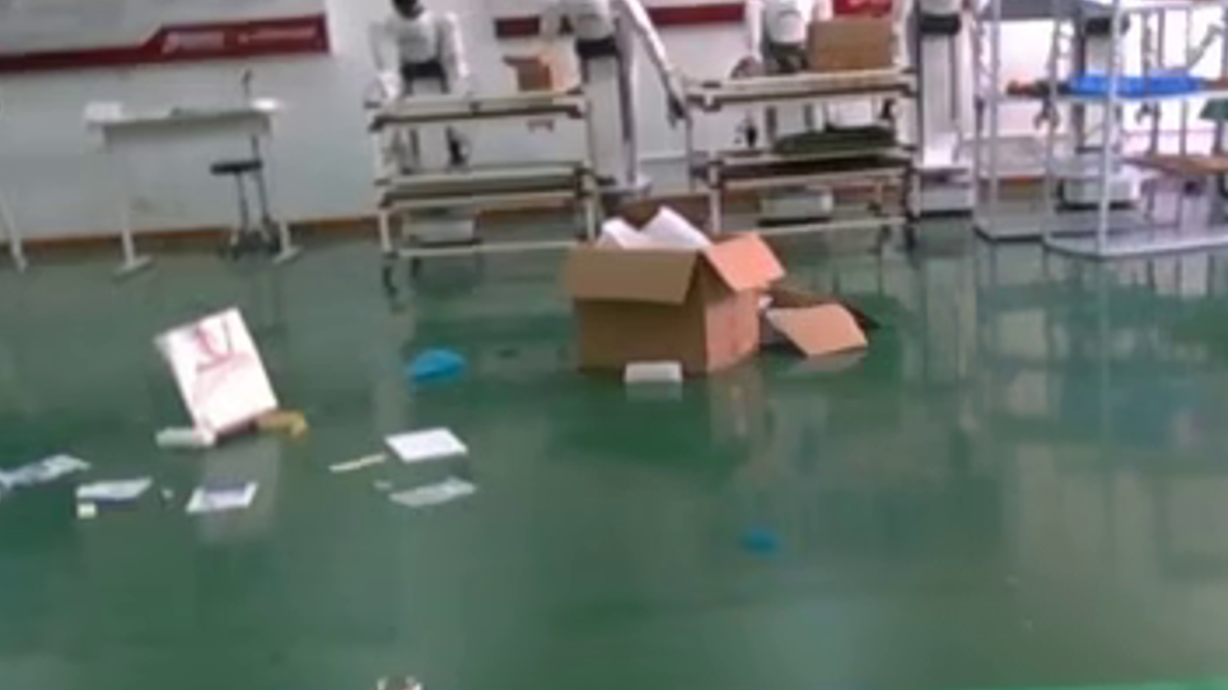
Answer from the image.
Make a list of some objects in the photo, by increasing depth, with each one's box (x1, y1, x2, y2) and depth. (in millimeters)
- flattened cardboard box: [563, 235, 784, 375]; 4264 mm
- white desk: [84, 98, 283, 277]; 6311 mm

